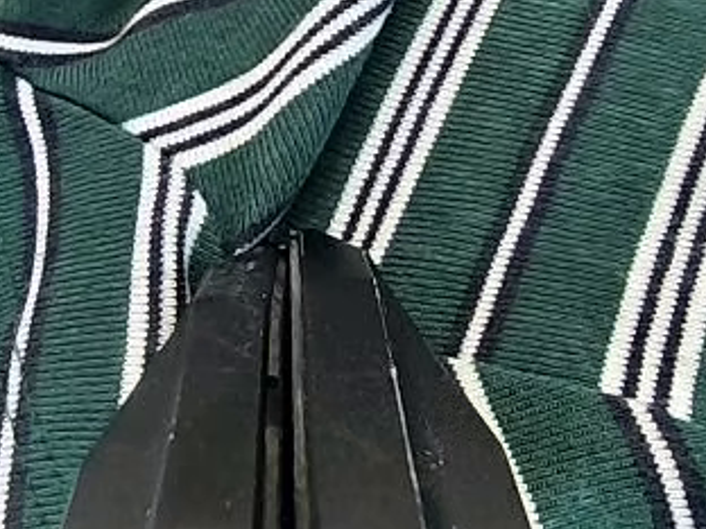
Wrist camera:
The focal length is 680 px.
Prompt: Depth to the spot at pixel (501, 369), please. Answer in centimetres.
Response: It's roughly 9.6 centimetres from the lens.

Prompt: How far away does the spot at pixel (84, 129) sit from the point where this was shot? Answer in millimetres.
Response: Maybe 97 millimetres.

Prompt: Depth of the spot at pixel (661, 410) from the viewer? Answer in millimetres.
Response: 96 millimetres or so.

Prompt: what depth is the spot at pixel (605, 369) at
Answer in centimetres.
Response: Roughly 9.8 centimetres.

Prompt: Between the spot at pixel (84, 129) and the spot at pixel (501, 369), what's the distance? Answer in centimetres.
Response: About 6.8 centimetres apart.

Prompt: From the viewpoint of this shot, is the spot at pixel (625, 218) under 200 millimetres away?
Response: yes

